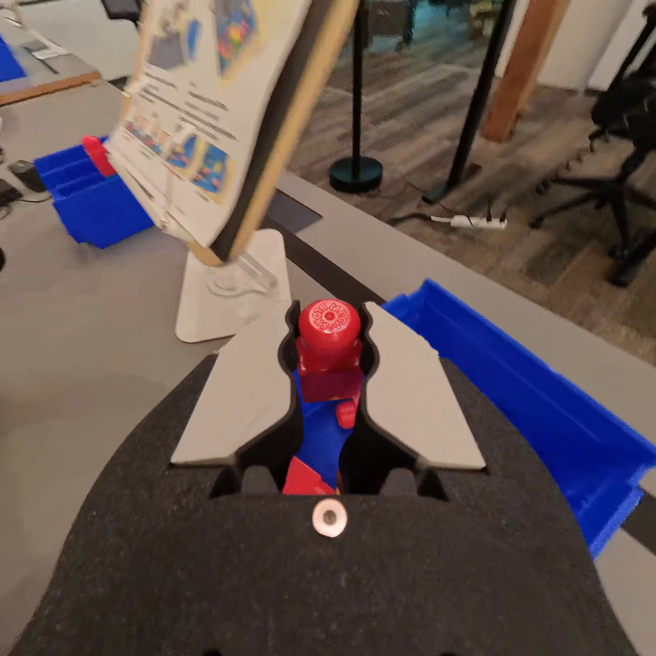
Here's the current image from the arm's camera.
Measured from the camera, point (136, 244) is 523 millimeters away.
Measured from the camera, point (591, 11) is 2276 millimeters away.
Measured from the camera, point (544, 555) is 48 millimeters away.
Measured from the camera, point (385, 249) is 468 millimeters away.
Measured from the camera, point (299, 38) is 171 millimeters away.
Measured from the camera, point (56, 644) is 38 millimeters away.
